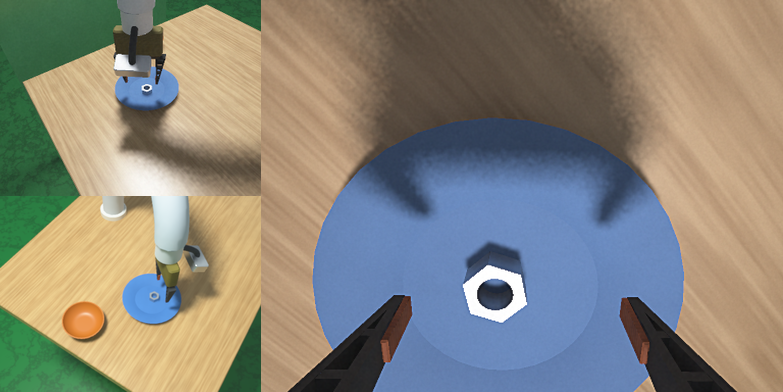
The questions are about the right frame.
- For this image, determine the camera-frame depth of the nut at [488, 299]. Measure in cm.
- 16.3 centimeters
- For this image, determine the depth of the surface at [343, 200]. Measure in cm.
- 14.3 centimeters
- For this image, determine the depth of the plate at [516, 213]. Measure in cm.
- 15.7 centimeters
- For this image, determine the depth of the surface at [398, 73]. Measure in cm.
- 14.2 centimeters
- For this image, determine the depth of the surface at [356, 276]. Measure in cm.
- 15.7 centimeters
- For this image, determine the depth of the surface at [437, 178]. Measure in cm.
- 14.5 centimeters
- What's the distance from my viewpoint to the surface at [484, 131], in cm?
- 13.6 centimeters
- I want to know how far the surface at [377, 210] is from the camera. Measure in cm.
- 14.7 centimeters
